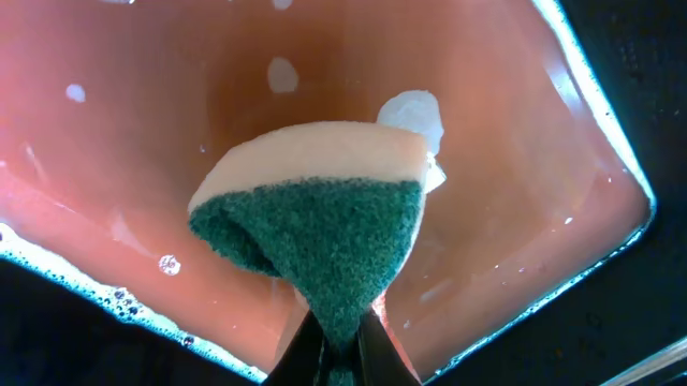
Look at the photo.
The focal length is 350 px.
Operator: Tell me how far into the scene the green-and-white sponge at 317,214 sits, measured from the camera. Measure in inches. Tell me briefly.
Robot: Somewhere near 3.1 inches.
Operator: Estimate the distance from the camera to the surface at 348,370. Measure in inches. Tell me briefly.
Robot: 3.1 inches.
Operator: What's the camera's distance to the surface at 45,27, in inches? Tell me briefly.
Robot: Roughly 3.4 inches.
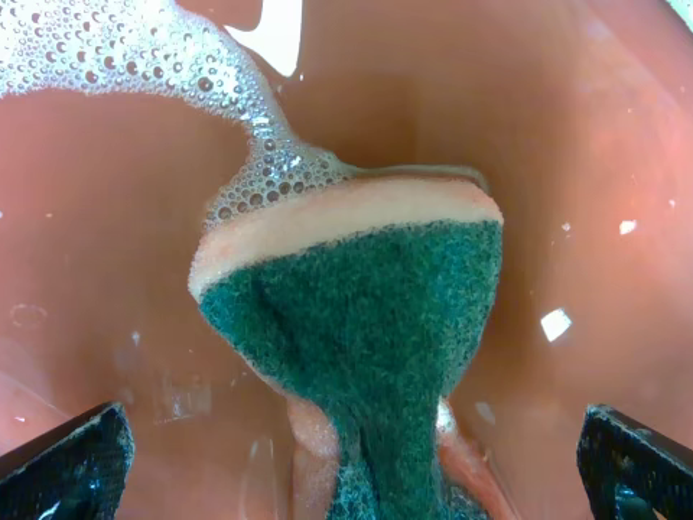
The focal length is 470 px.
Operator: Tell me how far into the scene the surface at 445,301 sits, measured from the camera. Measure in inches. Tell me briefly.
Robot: Somewhere near 2.9 inches.
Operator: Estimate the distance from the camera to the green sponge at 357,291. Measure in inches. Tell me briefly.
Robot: 2.9 inches.
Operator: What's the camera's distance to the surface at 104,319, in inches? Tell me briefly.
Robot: Roughly 3.9 inches.
